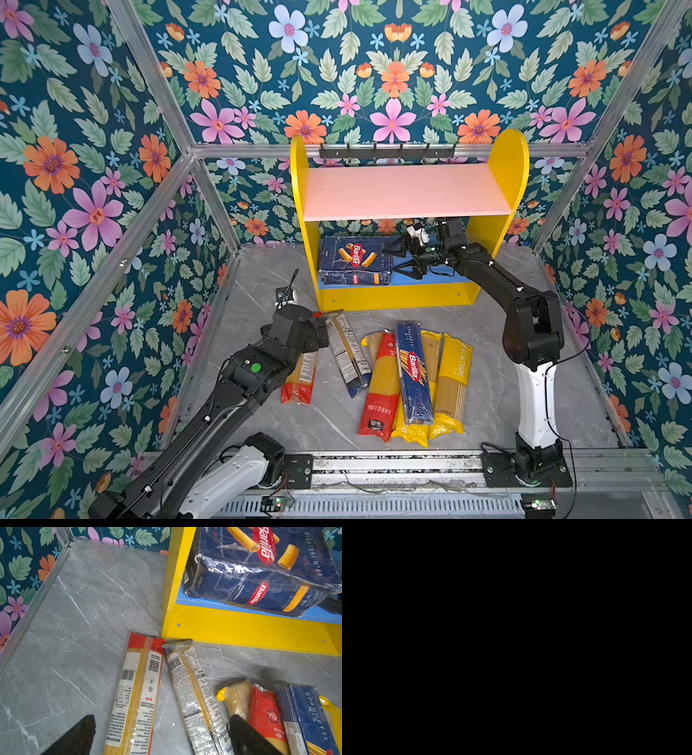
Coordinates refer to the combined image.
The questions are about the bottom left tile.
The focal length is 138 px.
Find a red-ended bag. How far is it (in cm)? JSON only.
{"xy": [136, 700], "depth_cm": 26.5}
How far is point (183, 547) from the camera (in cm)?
15.5
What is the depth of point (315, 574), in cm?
19.0
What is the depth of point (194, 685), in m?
0.288
